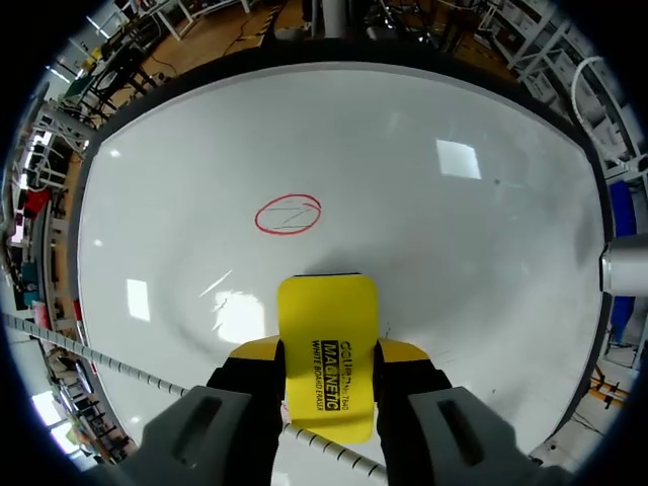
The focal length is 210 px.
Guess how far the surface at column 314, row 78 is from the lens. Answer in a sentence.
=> The estimated depth of the surface at column 314, row 78 from the camera is 5.7 inches.
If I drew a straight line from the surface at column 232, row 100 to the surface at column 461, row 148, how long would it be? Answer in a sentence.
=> The surface at column 232, row 100 and the surface at column 461, row 148 sit about 8.1 inches from each other.
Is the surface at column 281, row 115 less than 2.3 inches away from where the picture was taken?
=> no
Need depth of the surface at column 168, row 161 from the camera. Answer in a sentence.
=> Looking through the camera, the surface at column 168, row 161 is about 5.9 inches away.
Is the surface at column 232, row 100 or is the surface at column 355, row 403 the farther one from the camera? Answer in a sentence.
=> Between the surface at column 355, row 403 and the surface at column 232, row 100, the one that lies farther from the camera is the surface at column 232, row 100.
